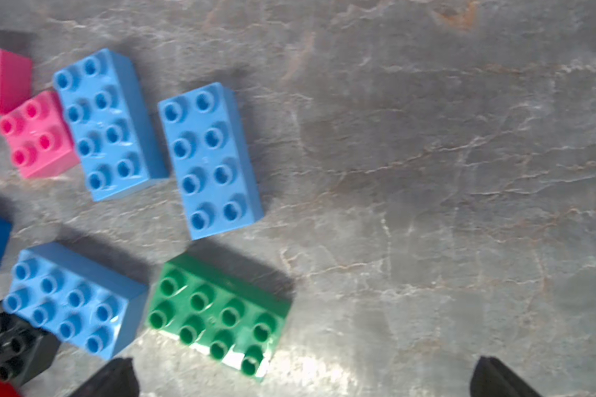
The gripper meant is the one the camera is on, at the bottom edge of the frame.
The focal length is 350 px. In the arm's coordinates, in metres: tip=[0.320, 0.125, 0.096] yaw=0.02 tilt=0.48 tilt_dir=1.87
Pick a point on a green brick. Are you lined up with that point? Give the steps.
Green brick: at (198, 300)
Going straight down, the gripper lands at: (325, 289)
Error right in the image ~ -0.059 m
Error up in the image ~ -0.002 m
Image right, in the arm's axes = (cos(yaw), sin(yaw)) = (cos(0.02), sin(0.02)) = (1.000, 0.020)
Image up, in the arm's axes = (-sin(yaw), cos(yaw)) = (-0.020, 1.000)
Move = error right * image right + error up * image up = -0.059 * (1.000, 0.020) + (-0.002) * (-0.020, 1.000) = (-0.059, -0.003) m
New position = tip + move = (0.320, 0.125) + (-0.059, -0.003) = (0.261, 0.122) m
Length of the move = sqrt((-0.059)**2 + (-0.003)**2) = 0.059 m
Lined up (within 0.02 m)? 0.059 >= 0.02, so no
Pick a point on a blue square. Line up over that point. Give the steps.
Blue square: at (96, 86)
Going straight down, the gripper lands at: (325, 289)
Error right in the image ~ -0.111 m
Error up in the image ~ 0.093 m
Image right, in the arm's axes = (cos(yaw), sin(yaw)) = (cos(0.02), sin(0.02)) = (1.000, 0.020)
Image up, in the arm's axes = (-sin(yaw), cos(yaw)) = (-0.020, 1.000)
Move = error right * image right + error up * image up = -0.111 * (1.000, 0.020) + 0.093 * (-0.020, 1.000) = (-0.113, 0.091) m
New position = tip + move = (0.320, 0.125) + (-0.113, 0.091) = (0.207, 0.216) m
Length of the move = sqrt((-0.113)**2 + 0.091**2) = 0.145 m
Lined up before moving (within 0.02 m)? 0.145 >= 0.02, so no
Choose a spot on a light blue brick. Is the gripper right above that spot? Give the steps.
Light blue brick: at (69, 295)
Going straight down, the gripper lands at: (325, 289)
Error right in the image ~ -0.125 m
Error up in the image ~ -0.002 m
Image right, in the arm's axes = (cos(yaw), sin(yaw)) = (cos(0.02), sin(0.02)) = (1.000, 0.020)
Image up, in the arm's axes = (-sin(yaw), cos(yaw)) = (-0.020, 1.000)
Move = error right * image right + error up * image up = -0.125 * (1.000, 0.020) + (-0.002) * (-0.020, 1.000) = (-0.125, -0.005) m
New position = tip + move = (0.320, 0.125) + (-0.125, -0.005) = (0.195, 0.120) m
Length of the move = sqrt((-0.125)**2 + (-0.005)**2) = 0.125 m
Lined up (within 0.02 m)? 0.125 >= 0.02, so no
